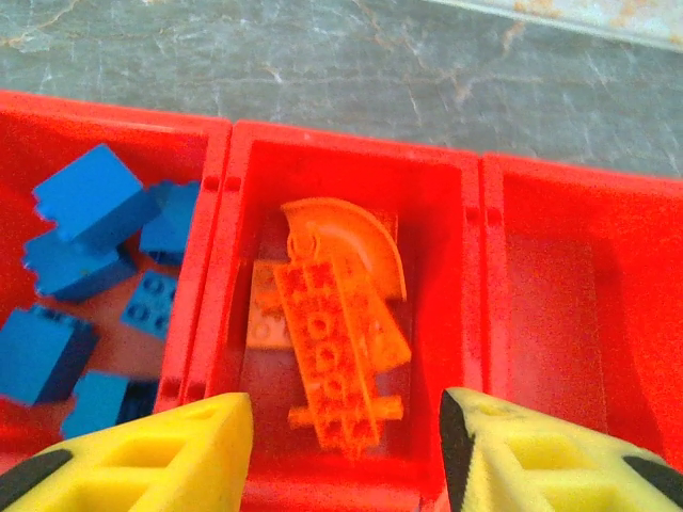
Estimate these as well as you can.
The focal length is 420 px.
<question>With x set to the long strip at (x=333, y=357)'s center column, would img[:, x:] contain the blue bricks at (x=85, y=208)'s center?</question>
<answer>No.</answer>
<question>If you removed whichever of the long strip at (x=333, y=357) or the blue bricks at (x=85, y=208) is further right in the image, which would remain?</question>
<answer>The blue bricks.</answer>
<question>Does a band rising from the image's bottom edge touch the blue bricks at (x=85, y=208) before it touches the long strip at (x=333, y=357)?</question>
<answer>No.</answer>
